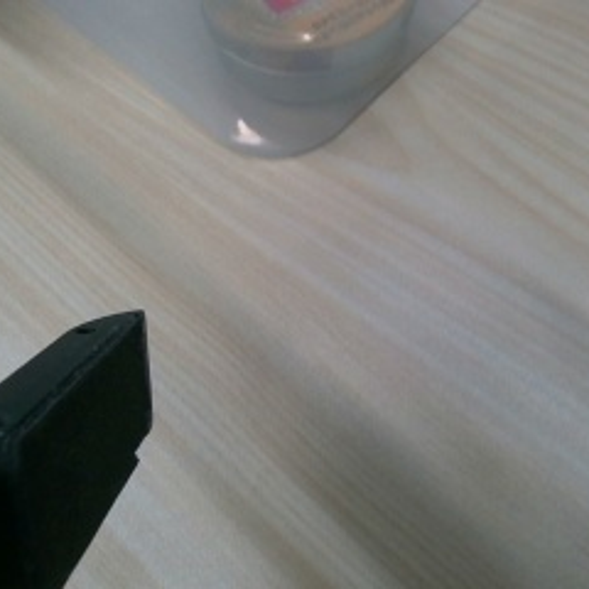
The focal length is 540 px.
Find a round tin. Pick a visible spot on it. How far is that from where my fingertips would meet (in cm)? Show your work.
Where the fingertips would meet: pixel (372, 325), depth ≈ 11.2 cm
Round tin: pixel (307, 50), depth ≈ 18.7 cm
Forward = object depth - fingertip depth = 18.7 - 11.2 = 7.5 cm
Right of the fingertips ≈ -1.7 cm
Down from the fingertips ≈ -9.2 cm
Distance = sqrt(forward^2 + right^2 + down^2) = sqrt(7.5^2 + (-1.7)^2 + (-9.2)^2) = 12.0 cm
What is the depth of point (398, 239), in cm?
16.0
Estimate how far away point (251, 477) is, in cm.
13.7
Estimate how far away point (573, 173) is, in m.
0.166
